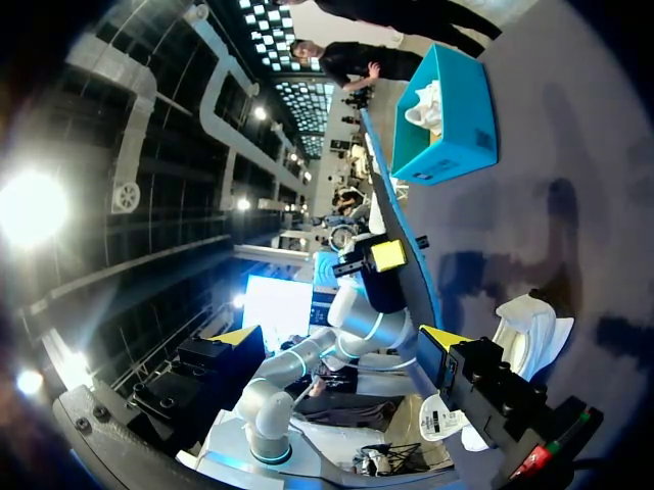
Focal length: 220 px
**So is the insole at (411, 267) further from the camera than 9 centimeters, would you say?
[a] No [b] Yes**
[b] Yes

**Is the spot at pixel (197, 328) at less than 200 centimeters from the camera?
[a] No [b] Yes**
[a] No

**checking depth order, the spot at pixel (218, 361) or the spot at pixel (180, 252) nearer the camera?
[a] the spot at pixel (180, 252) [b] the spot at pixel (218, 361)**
[b] the spot at pixel (218, 361)

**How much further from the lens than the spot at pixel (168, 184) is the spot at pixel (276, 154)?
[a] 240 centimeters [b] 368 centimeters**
[b] 368 centimeters

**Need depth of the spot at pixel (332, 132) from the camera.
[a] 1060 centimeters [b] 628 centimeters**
[b] 628 centimeters

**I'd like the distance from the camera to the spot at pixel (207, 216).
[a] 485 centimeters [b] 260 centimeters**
[a] 485 centimeters

